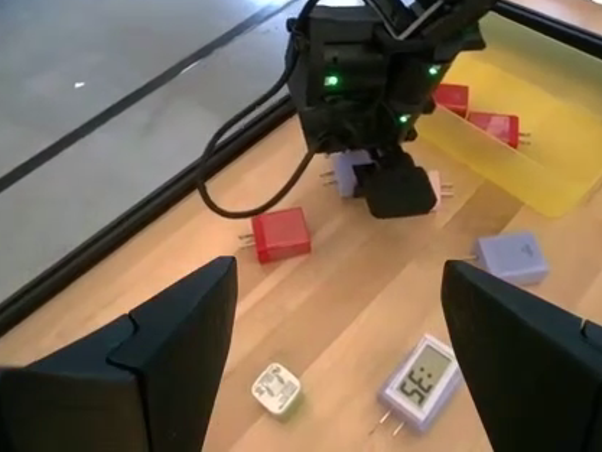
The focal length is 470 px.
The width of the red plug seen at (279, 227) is 5.5 cm.
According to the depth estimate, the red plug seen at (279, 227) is 47.7 cm from the camera.
